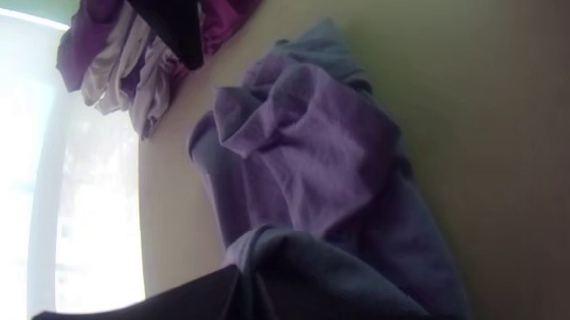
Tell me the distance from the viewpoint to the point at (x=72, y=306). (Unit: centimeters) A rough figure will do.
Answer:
41 cm.
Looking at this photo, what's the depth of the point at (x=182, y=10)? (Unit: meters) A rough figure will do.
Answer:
0.18 m.
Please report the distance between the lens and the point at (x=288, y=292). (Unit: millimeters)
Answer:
70 mm.
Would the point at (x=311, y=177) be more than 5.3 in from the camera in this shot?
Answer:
Yes.
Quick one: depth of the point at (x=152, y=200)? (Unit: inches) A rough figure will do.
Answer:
17 in.
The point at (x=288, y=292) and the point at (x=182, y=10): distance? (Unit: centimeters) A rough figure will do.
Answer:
18 cm.
